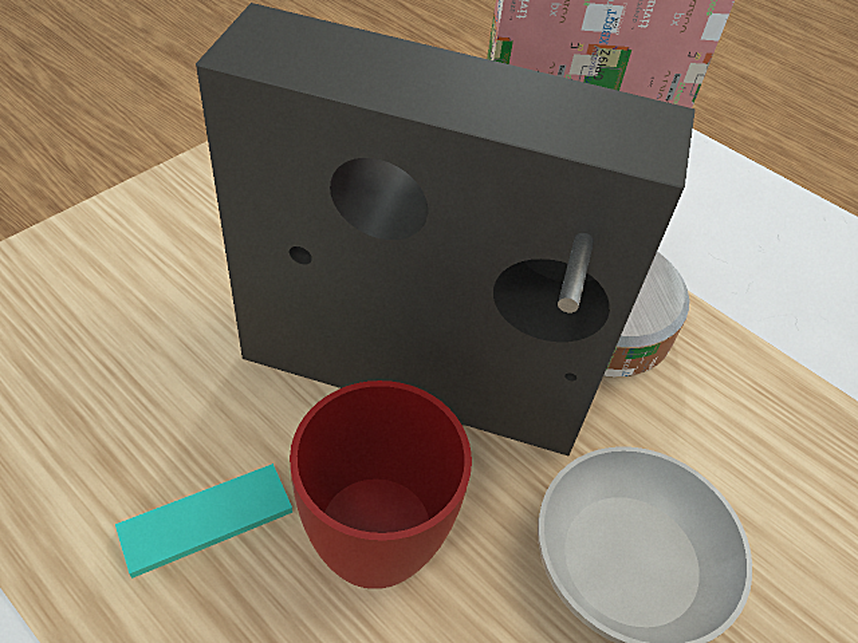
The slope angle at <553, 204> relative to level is 90 degrees.
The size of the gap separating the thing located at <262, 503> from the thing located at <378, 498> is 13 mm.
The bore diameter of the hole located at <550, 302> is 48 mm.
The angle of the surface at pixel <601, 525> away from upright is 90 degrees.
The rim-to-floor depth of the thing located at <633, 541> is 21 mm.
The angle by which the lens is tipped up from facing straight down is 40 degrees.
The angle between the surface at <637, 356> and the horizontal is 90 degrees.
